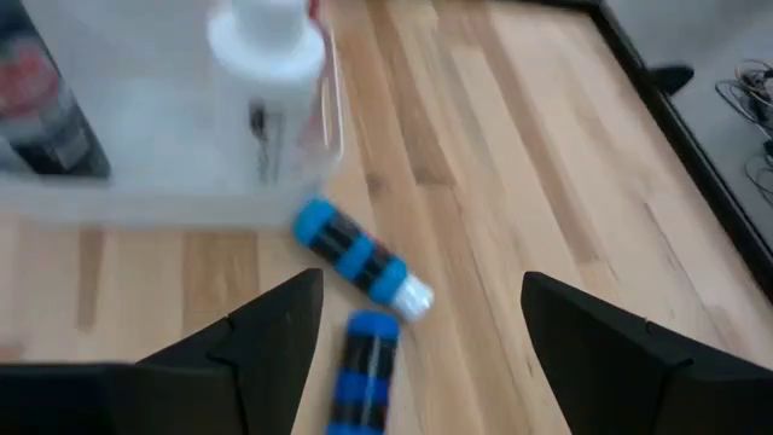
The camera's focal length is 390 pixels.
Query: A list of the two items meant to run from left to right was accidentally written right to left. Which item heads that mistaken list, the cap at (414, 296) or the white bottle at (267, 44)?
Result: the cap
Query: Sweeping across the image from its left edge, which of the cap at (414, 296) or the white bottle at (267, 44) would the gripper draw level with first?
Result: the white bottle
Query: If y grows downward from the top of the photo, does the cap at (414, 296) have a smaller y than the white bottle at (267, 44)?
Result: no
